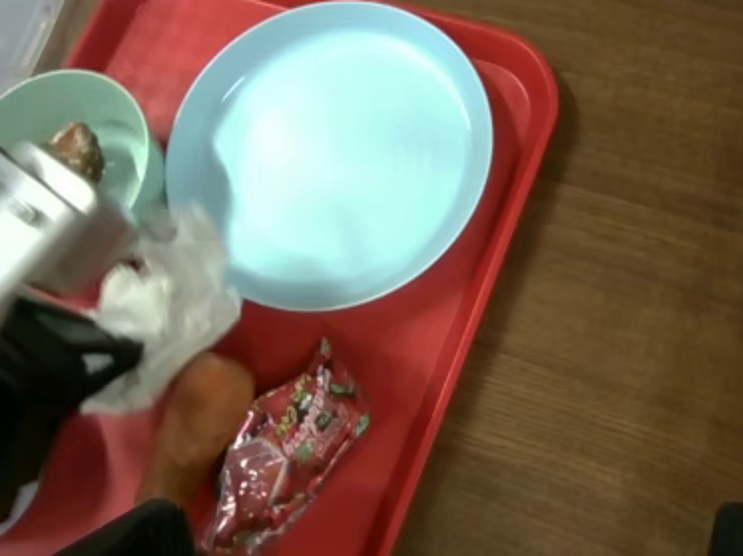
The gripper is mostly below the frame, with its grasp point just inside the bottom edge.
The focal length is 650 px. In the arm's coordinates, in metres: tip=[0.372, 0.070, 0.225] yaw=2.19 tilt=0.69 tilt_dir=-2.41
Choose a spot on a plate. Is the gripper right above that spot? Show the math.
Plate: at (329, 144)
Spot straight below the gripper: (493, 484)
Gap right in the image ≈ -0.091 m
Gap up in the image ≈ 0.189 m
Image right, in the arm's axes = (cos(yaw), sin(yaw)) = (cos(2.19), sin(2.19)) = (-0.580, 0.814)
Image up, in the arm's axes = (-sin(yaw), cos(yaw)) = (-0.814, -0.580)
Move = gap right × image right + gap up × image up = -0.091 × (-0.580, 0.814) + 0.189 × (-0.814, -0.580) = (-0.101, -0.184) m
New position = tip + move = (0.372, 0.070) + (-0.101, -0.184) = (0.271, -0.114) m
Distance to move = √((-0.101)² + (-0.184)²) = 0.210 m
Lined up (within 0.02 m)? 0.210 ≥ 0.02, so no
